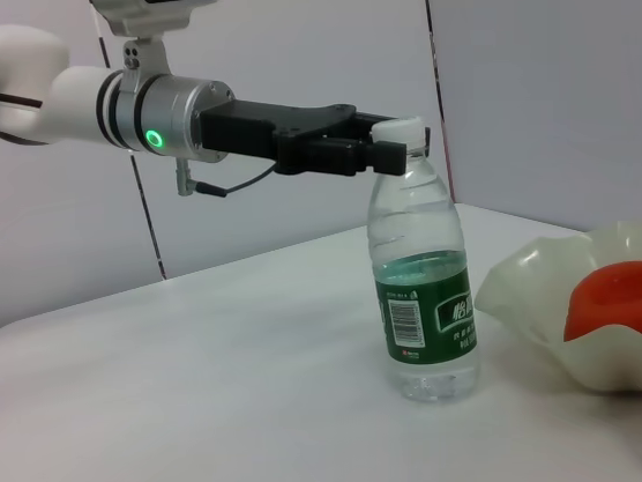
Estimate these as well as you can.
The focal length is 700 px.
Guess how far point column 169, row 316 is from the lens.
Approximately 716 millimeters
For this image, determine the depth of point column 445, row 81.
Approximately 905 millimeters
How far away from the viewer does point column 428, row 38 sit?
Approximately 905 millimeters
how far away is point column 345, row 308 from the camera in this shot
Approximately 646 millimeters
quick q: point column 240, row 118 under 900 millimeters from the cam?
Yes
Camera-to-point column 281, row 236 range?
Approximately 907 millimeters
